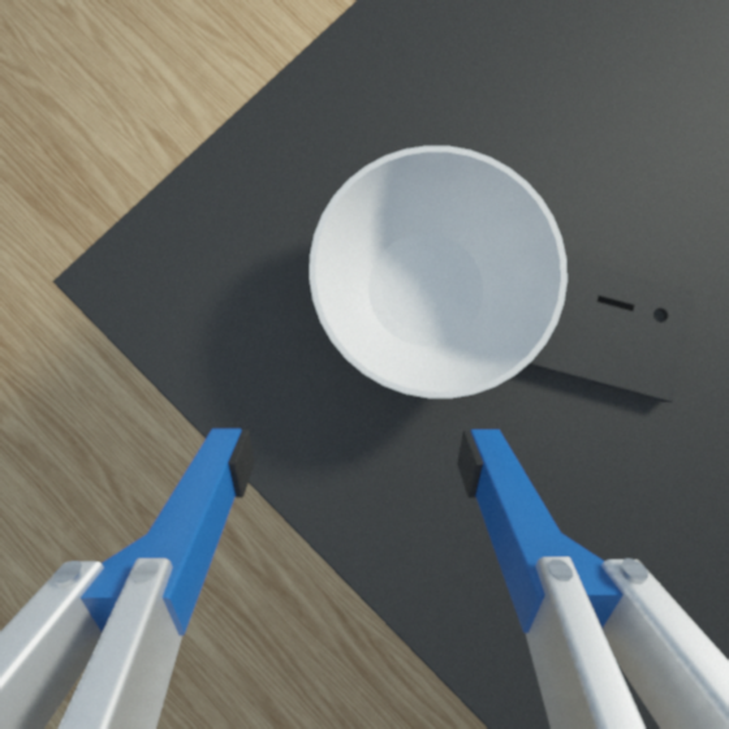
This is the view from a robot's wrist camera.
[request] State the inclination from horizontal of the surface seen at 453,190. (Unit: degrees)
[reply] ~55°.
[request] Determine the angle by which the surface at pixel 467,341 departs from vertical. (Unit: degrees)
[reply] ~51°.
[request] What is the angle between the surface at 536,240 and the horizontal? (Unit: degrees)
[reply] ~65°.
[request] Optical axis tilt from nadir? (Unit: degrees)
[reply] ~4°.
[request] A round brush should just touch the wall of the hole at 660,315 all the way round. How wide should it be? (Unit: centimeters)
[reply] ~1 centimeter.
